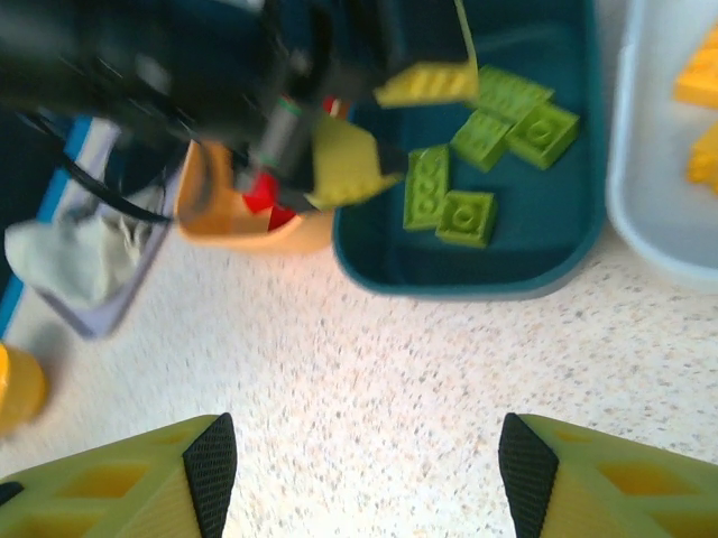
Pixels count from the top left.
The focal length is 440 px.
With 0.4 metres more along my pointing direction, would I still be short of the dark teal tub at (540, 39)? Write 1 for yes and 0 for no.
0
How far left or right of the fingertips is the small green brick at (542, 137) (meters)?
Compared with the fingertips, the small green brick at (542, 137) sits off to the side by 0.119 metres to the right.
What's the distance between the gripper's fingertips and the light green brick at (427, 178) (meters)?
From the fingertips, the distance to the light green brick at (427, 178) comes to 0.270 metres.
What is the lateral distance, with direction, from the gripper tips to the dark teal tub (meters)?
The off-center distance of the dark teal tub from the gripper centerline is 0.134 metres to the right.
how far in front of the tool tip is the small green brick at (542, 137), along the approach
Measure in meters.
The remaining forward travel before the fingers are even with the small green brick at (542, 137) is 0.234 metres.
